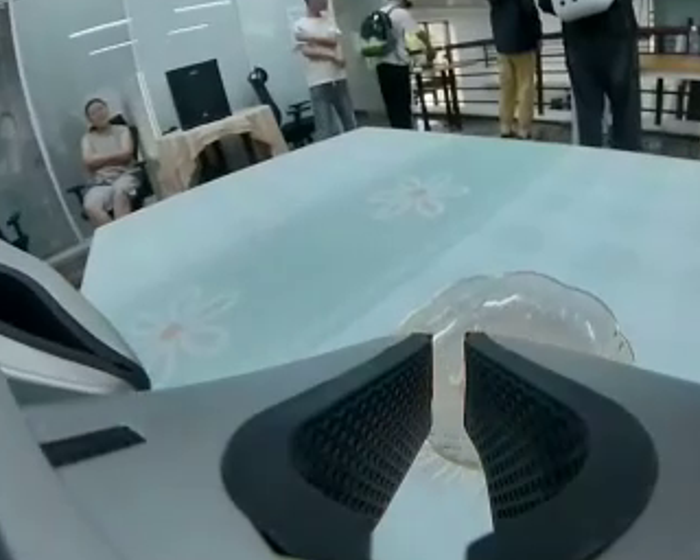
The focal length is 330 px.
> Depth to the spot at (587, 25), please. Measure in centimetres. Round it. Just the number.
99
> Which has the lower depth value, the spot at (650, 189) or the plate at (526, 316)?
plate at (526, 316)
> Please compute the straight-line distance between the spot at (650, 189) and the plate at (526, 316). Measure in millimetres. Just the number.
296
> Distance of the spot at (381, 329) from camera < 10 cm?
no
